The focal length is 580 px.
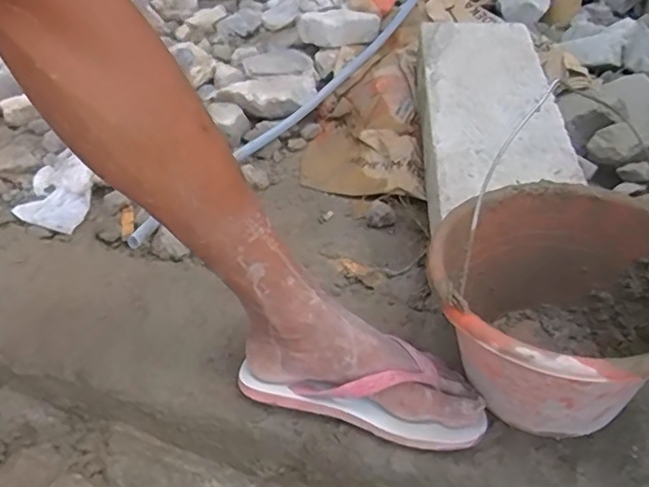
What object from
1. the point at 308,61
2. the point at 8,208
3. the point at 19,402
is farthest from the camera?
the point at 308,61

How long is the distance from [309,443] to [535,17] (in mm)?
1041

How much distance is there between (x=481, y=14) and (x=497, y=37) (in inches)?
8.81

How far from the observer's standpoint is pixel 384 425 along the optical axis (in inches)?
21.18

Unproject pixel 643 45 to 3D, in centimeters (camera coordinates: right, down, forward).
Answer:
(61.5, -38.2, 110.9)

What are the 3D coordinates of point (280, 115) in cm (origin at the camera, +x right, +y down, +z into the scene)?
(-8.0, -23.4, 106.8)

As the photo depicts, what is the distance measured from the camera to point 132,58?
408 millimetres

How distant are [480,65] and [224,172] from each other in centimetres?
64.7

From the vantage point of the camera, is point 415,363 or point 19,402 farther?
point 19,402

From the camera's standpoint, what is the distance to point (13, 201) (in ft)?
3.11

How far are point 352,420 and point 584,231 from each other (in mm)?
303

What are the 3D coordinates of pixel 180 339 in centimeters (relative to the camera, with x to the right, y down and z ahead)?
(-16.1, 10.8, 65.7)

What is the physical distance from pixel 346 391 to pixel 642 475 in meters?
0.27

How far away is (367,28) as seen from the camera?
1.22 metres

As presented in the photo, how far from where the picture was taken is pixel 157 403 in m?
0.61

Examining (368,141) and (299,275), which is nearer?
(299,275)

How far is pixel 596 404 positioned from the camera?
48.8cm

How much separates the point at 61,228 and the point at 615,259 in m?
0.77

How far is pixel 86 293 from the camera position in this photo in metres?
0.72

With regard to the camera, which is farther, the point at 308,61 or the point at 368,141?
the point at 308,61

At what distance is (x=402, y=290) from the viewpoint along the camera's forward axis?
2.476 feet

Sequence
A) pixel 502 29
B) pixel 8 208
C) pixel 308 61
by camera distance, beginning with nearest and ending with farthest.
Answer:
pixel 8 208, pixel 502 29, pixel 308 61

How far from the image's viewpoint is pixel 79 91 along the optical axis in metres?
0.39
